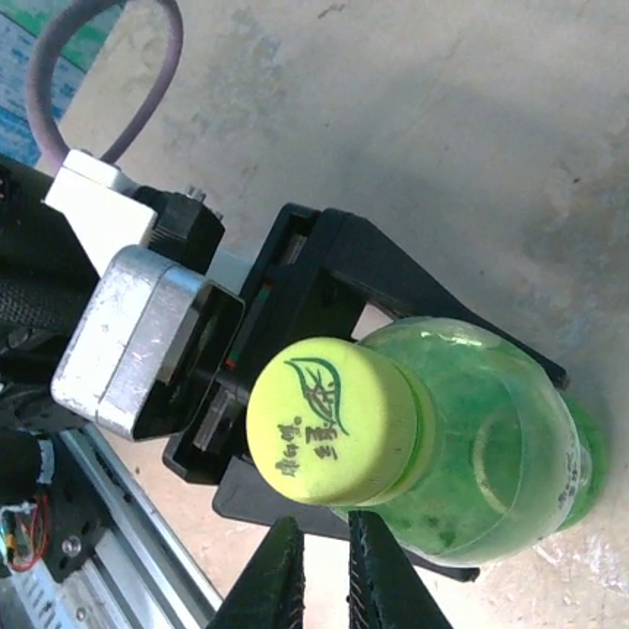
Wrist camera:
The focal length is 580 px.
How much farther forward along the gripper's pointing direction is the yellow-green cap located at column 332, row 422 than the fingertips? 0.011 meters
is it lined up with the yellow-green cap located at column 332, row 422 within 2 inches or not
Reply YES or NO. YES
